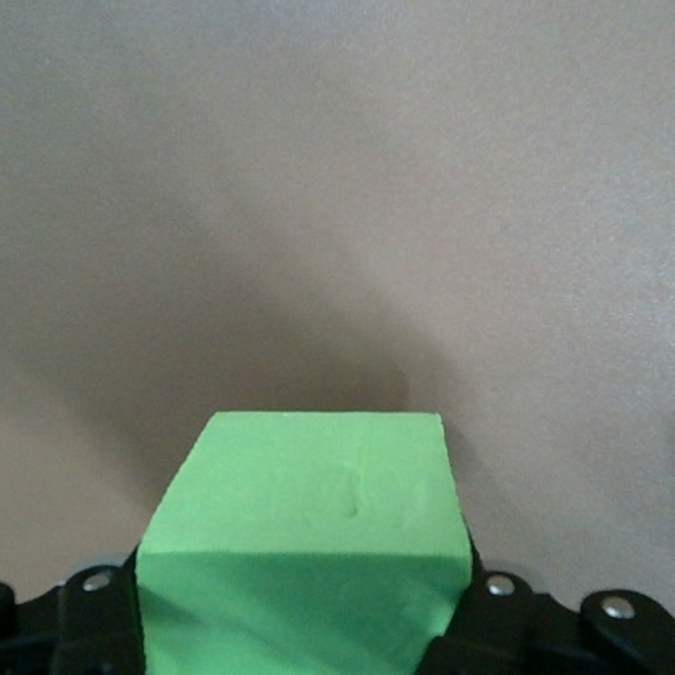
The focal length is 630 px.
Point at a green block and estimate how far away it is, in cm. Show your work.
Position in the image: (306, 557)
Opposite edges: (139, 549), (469, 549)
Span in pixels = 469 − 139 = 330 px
Actual span ≈ 5.7 cm
Distance = focal length × actual span ÷ span in pixels = 630 × 5.7 ÷ 330 = 10.9 cm
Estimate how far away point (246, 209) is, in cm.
17.0
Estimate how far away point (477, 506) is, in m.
0.18
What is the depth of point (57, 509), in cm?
19.8
